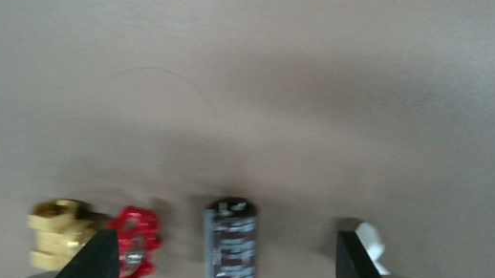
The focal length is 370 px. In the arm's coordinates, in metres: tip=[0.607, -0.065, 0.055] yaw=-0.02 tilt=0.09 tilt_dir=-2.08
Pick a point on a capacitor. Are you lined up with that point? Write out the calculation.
Capacitor: pixel (229, 247)
Spot straight below the gripper: (234, 212)
Error right in the picture: about -0.003 m
Error up in the picture: about -0.018 m
Picture right, in the arm's axes = (cos(yaw), sin(yaw)) = (cos(-0.02), sin(-0.02)) = (1.000, -0.020)
Picture up, in the arm's axes = (-sin(yaw), cos(yaw)) = (0.020, 1.000)
Move = error right * picture right + error up * picture up = -0.003 * (1.000, -0.020) + (-0.018) * (0.020, 1.000) = (-0.003, -0.018) m
New position = tip + move = (0.607, -0.065) + (-0.003, -0.018) = (0.604, -0.083) m
Length of the move = sqrt((-0.003)^2 + (-0.018)^2) = 0.018 m
Lined up (within 0.02 m)? 0.018 < 0.02, so yes
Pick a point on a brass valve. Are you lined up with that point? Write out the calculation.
Brass valve: pixel (57, 238)
Spot straight below the gripper: (234, 212)
Error right in the picture: about -0.102 m
Error up in the picture: about -0.016 m
Picture right, in the arm's axes = (cos(yaw), sin(yaw)) = (cos(-0.02), sin(-0.02)) = (1.000, -0.020)
Picture up, in the arm's axes = (-sin(yaw), cos(yaw)) = (0.020, 1.000)
Move = error right * picture right + error up * picture up = -0.102 * (1.000, -0.020) + (-0.016) * (0.020, 1.000) = (-0.102, -0.014) m
New position = tip + move = (0.607, -0.065) + (-0.102, -0.014) = (0.505, -0.079) m
Length of the move = sqrt((-0.102)^2 + (-0.014)^2) = 0.103 m
Lined up (within 0.02 m)? 0.103 >= 0.02, so no
